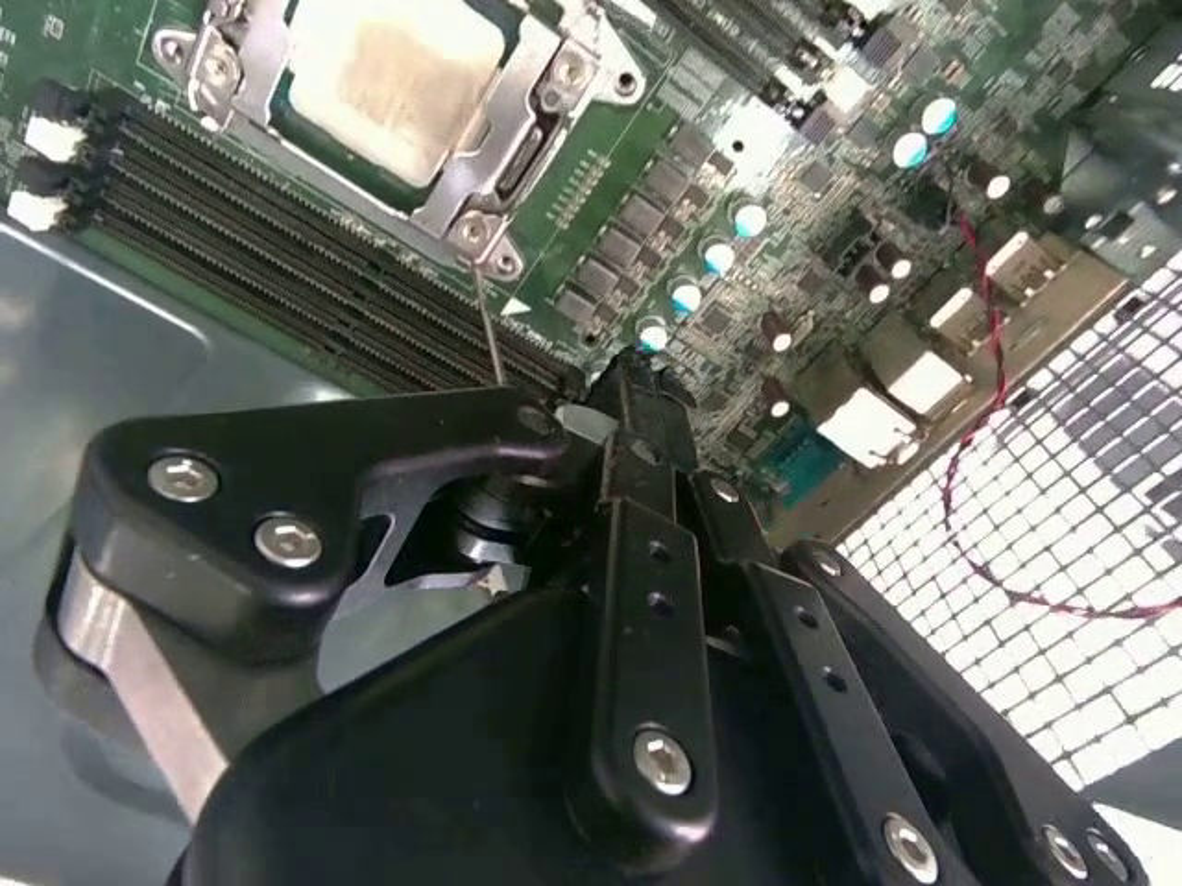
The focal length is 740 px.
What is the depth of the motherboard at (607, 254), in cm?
19.8
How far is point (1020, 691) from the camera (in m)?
0.14
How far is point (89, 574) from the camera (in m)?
0.07
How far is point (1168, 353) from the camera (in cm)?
15.2
